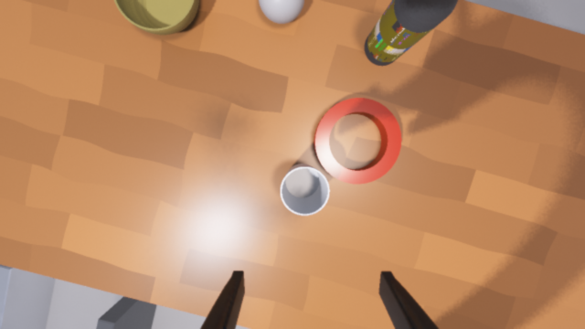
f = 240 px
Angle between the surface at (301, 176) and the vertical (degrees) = 90 degrees
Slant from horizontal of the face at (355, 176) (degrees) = 0 degrees
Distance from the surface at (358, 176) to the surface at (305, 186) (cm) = 7 cm
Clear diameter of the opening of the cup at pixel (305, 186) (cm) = 5 cm
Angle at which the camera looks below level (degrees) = 85 degrees
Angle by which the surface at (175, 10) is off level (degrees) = 0 degrees
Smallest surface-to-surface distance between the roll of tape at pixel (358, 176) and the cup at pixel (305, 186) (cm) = 1 cm
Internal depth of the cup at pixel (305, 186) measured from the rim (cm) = 7 cm
